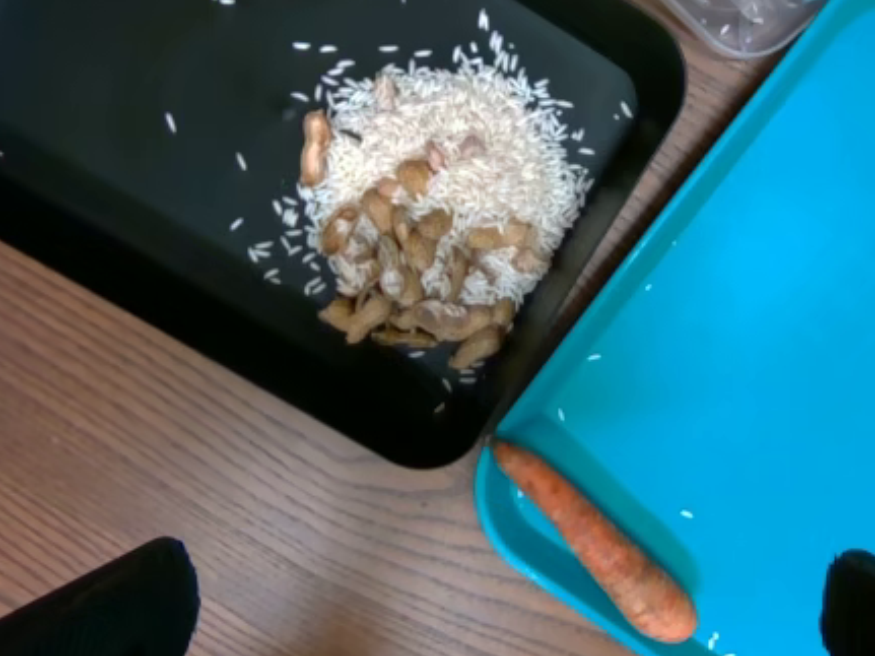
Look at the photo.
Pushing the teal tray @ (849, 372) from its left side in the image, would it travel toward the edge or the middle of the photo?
The edge

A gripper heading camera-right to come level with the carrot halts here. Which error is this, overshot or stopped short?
Stopped short

